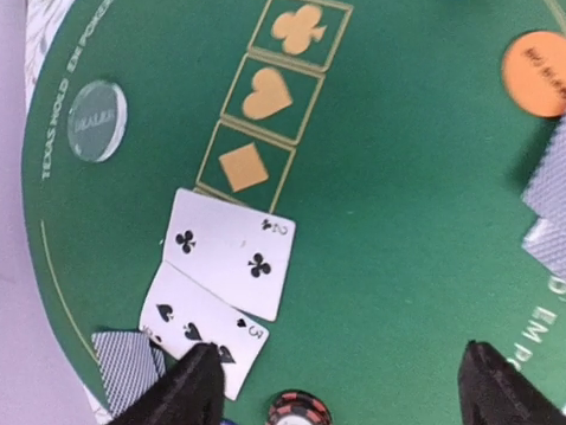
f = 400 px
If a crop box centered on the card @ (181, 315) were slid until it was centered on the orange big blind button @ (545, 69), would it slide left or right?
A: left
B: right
B
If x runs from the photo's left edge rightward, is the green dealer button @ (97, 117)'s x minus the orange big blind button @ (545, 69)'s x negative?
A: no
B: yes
B
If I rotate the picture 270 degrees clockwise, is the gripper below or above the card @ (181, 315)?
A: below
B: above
B
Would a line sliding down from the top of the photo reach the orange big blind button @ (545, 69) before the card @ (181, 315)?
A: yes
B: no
A
